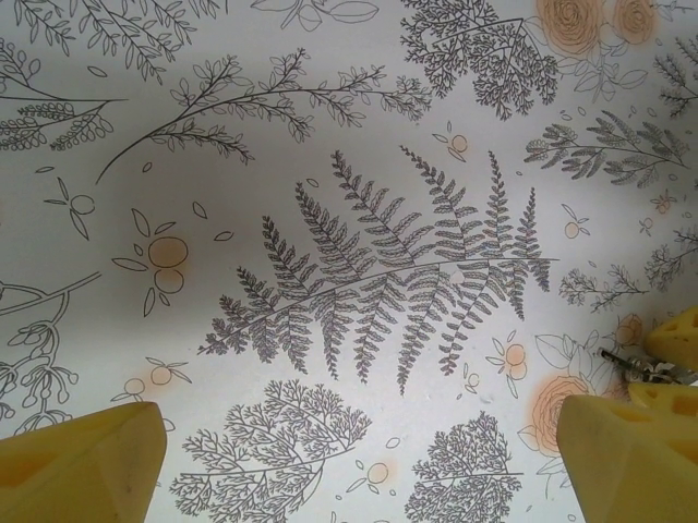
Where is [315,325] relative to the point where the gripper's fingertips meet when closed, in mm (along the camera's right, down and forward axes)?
(-16, -10, 72)

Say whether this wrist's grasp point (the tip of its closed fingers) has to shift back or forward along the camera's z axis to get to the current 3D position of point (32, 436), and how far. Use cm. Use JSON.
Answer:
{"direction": "back", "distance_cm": 1.9}

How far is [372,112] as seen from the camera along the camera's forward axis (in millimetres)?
171

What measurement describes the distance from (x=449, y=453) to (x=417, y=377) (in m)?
0.040

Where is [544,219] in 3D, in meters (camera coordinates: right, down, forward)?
(0.091, -0.020, 0.200)

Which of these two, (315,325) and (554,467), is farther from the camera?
(554,467)

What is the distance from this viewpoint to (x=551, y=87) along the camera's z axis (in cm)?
19.9

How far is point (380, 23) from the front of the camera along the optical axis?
170mm

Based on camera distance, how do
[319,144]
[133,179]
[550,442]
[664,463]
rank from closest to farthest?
[664,463]
[133,179]
[319,144]
[550,442]

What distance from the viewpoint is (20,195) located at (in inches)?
5.25

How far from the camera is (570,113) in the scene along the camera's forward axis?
8.00 inches

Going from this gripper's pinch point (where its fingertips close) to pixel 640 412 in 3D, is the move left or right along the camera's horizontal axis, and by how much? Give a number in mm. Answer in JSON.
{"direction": "right", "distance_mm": 53}

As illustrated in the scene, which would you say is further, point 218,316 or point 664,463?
point 218,316

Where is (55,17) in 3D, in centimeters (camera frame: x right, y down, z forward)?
(-9.5, -7.8, 13.5)

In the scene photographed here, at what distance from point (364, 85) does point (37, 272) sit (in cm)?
13.4

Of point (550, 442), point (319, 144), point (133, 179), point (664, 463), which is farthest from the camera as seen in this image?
point (550, 442)

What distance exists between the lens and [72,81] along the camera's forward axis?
137 mm

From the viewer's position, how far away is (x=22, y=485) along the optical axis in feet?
0.199

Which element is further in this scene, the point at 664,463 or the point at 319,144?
the point at 319,144

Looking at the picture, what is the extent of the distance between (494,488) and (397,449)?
56 mm

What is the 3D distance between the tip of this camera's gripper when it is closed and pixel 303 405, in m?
0.078

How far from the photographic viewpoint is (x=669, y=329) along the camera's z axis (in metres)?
0.213

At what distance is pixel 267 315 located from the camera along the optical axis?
0.160 meters

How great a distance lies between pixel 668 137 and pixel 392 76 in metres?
0.161

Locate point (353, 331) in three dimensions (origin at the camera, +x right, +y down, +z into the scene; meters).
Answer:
(0.000, 0.028, 0.171)

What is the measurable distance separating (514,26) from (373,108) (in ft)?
0.268

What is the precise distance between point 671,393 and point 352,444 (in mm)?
148
